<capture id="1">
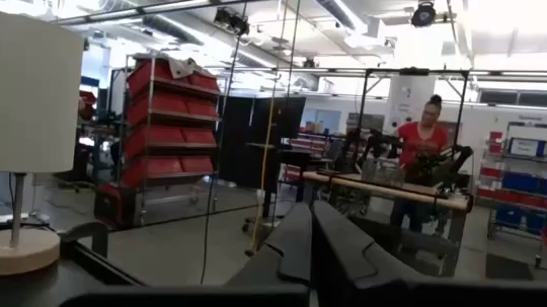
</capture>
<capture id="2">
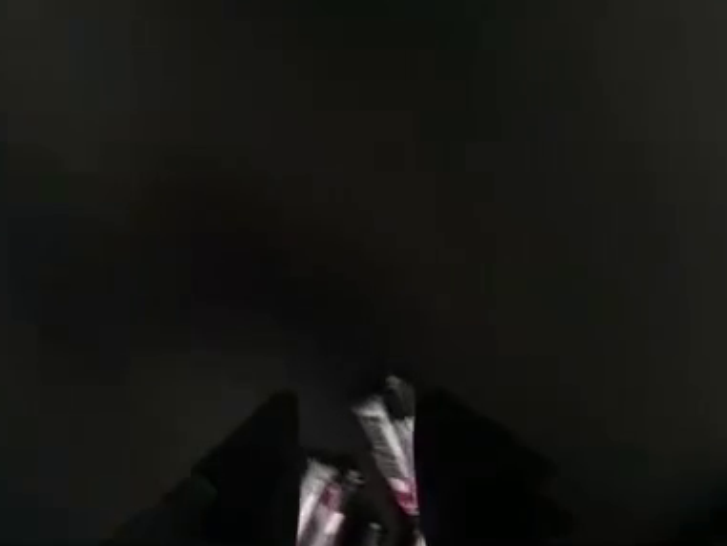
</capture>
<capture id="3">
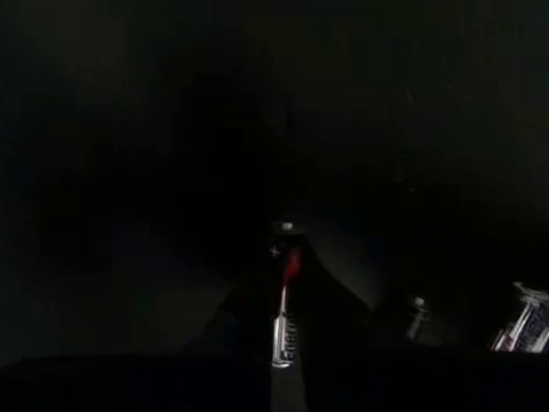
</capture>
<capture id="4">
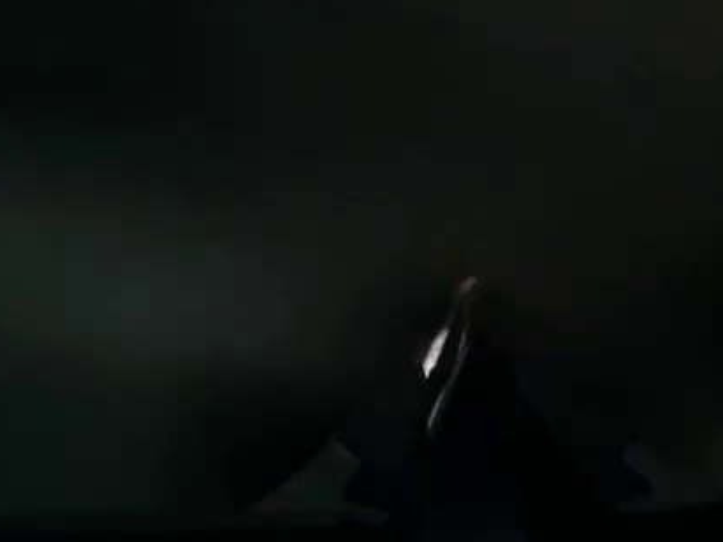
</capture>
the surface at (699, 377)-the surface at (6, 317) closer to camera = surface at (699, 377)
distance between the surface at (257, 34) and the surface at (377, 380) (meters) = 0.1
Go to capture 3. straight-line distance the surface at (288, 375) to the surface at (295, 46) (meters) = 0.1
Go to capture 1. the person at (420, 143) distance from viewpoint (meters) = 2.5
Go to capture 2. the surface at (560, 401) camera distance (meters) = 0.2
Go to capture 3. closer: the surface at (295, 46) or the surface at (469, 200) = surface at (295, 46)
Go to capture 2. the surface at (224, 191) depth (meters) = 0.2
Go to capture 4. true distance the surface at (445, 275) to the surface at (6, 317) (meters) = 0.1
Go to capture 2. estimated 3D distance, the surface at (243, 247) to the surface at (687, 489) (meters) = 0.2
